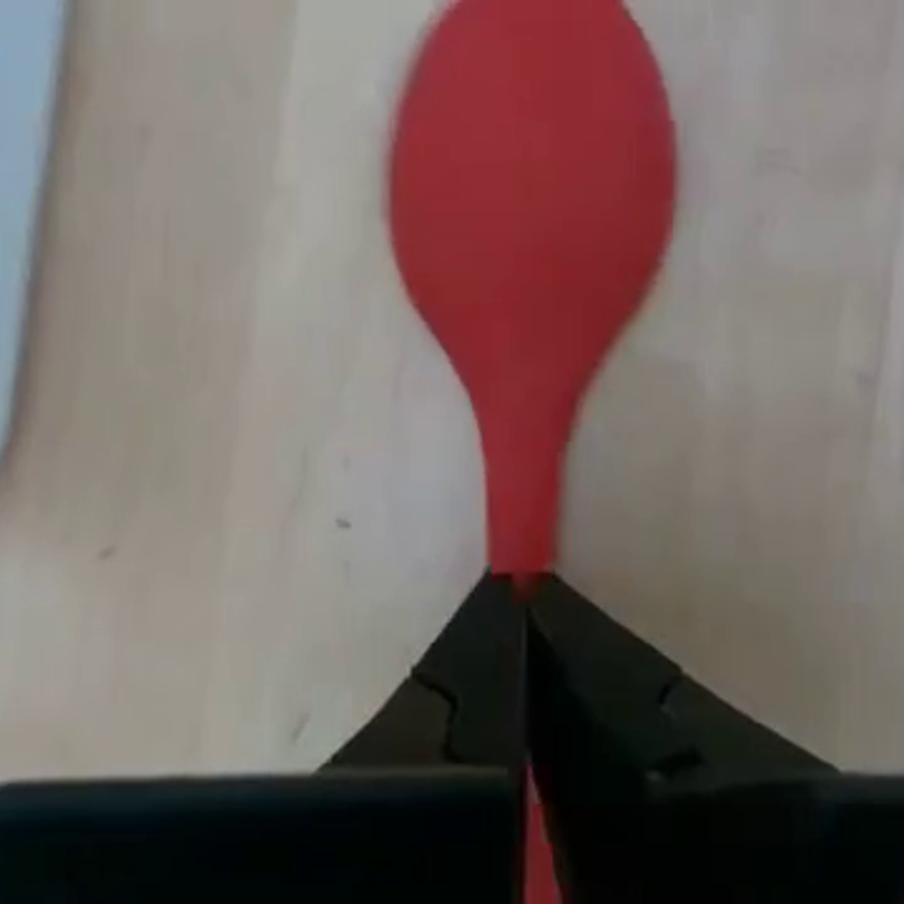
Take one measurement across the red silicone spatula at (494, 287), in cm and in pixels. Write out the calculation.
Physical span ~ 3.5 cm
Opposite edges: (408, 287), (646, 287)
Span in pixels = 646 - 408 = 238 px
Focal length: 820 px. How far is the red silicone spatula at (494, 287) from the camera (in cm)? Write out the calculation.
Depth = focal length * physical span / span in pixels = 820 * 3.5 / 238 = 12.1 cm
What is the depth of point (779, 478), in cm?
11.0
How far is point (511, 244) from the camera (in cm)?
11.7
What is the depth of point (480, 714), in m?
0.067
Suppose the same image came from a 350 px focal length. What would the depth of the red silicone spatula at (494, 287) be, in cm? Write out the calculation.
Depth = focal length * physical span / span in pixels = 350 * 3.5 / 238 = 5.1 cm
